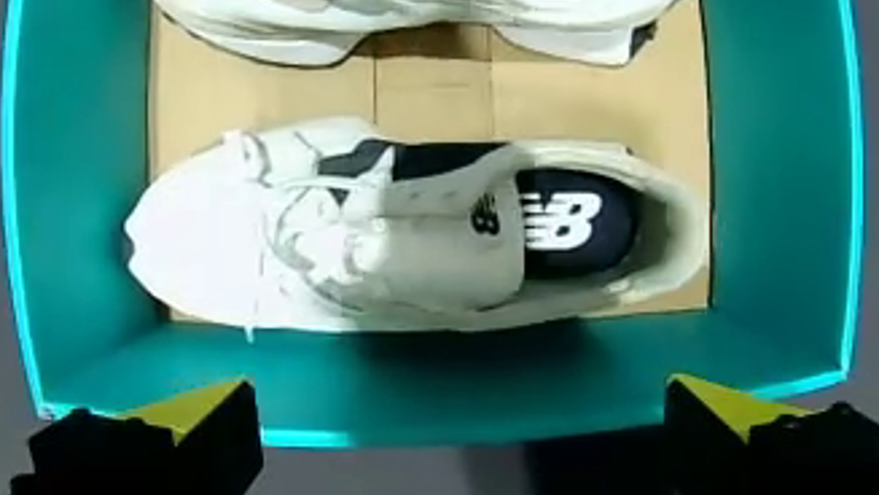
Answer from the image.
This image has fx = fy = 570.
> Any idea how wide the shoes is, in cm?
8.4
